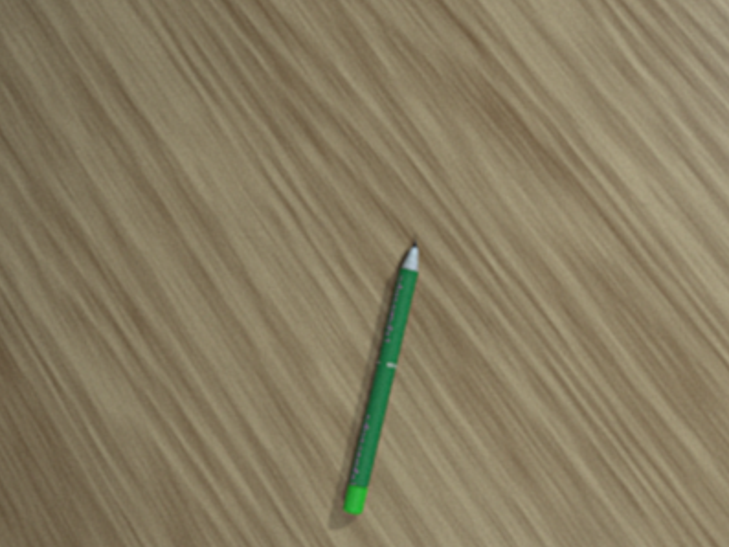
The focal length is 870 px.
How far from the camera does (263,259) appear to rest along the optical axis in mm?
398

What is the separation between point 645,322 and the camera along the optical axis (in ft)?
1.203

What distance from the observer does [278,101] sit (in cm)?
40.9

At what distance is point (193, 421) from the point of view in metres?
0.392

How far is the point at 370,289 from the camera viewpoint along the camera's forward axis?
38.8 cm

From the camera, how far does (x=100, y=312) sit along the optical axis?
40.7 cm

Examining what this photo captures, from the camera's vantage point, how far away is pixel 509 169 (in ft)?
1.267

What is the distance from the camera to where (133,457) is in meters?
0.394
